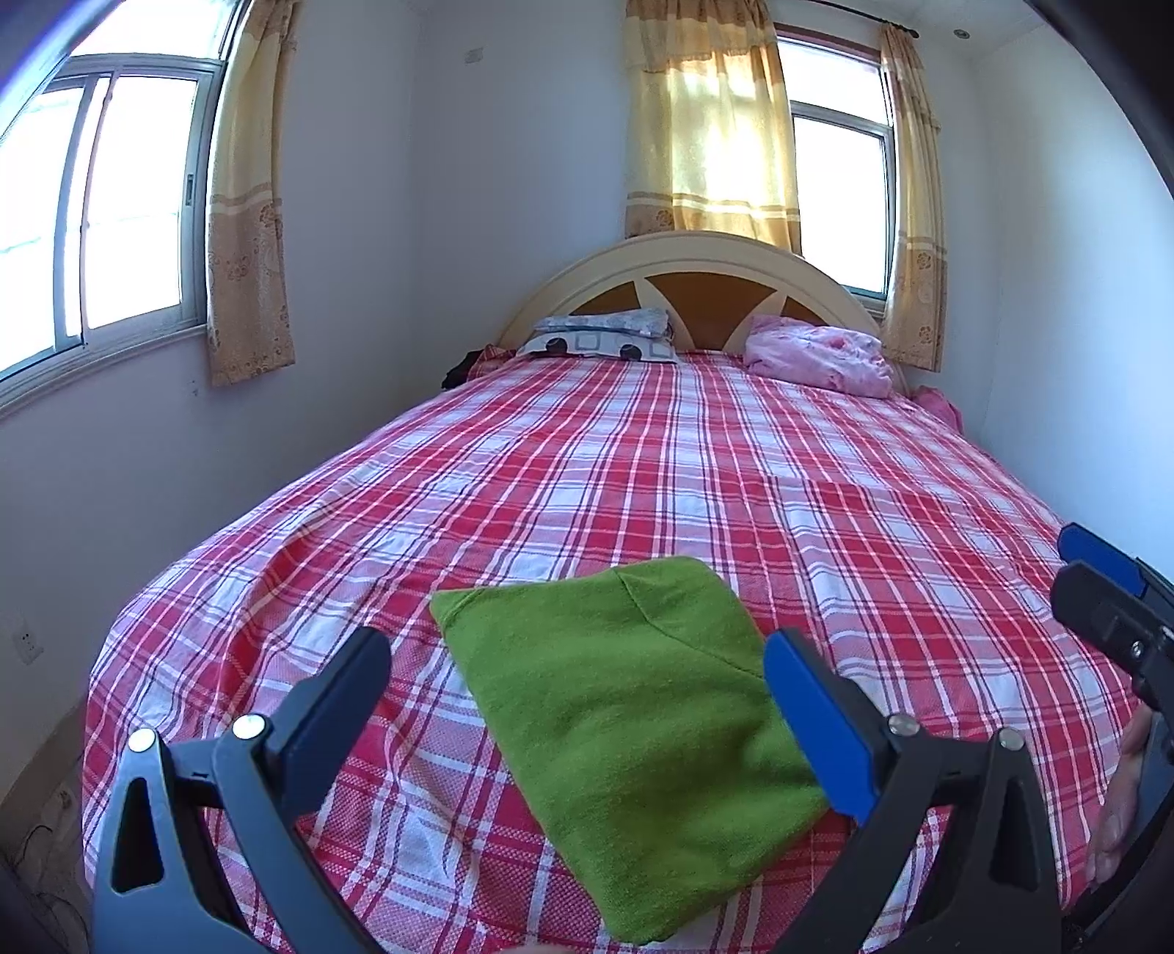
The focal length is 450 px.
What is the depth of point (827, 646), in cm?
33.1
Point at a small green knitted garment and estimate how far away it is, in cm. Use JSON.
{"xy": [646, 743], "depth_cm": 21.5}
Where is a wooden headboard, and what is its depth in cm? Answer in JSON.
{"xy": [711, 279], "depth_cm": 165.1}
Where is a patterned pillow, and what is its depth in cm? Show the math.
Pixel: (564, 343)
Edges: (530, 340), (672, 349)
Span in pixels = √((672 - 530)² + (349 - 340)²) = 142 px
Physical span ≈ 52.8 cm
Depth = focal length × physical span / span in pixels = 450 × 52.8 / 142 = 167.3 cm
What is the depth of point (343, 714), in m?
0.077
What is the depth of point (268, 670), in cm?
28.9
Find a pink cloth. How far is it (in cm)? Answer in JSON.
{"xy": [789, 349], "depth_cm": 138.8}
